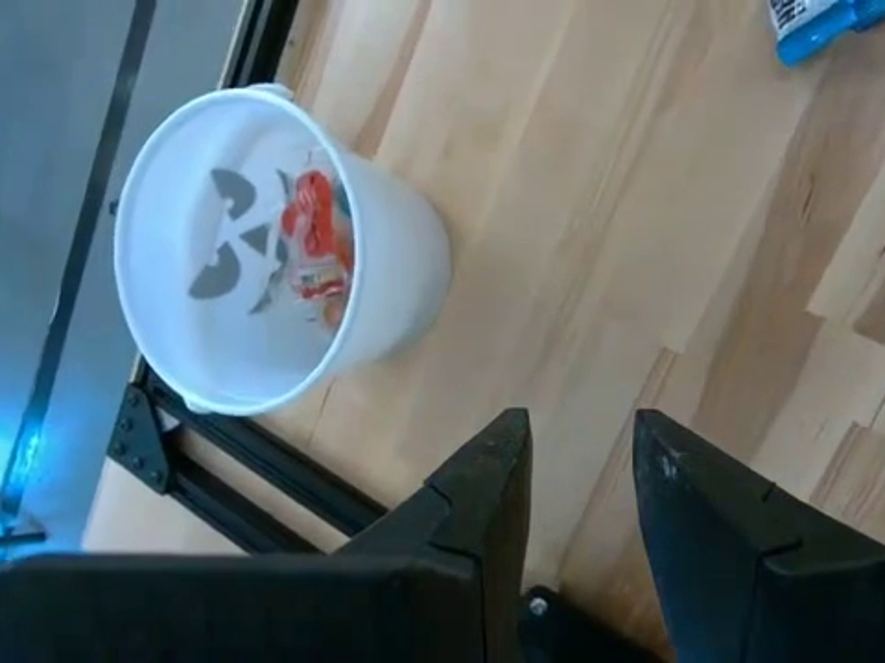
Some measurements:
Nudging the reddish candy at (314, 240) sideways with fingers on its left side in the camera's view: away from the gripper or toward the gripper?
Toward the gripper
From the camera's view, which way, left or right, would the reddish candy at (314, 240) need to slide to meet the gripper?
Right
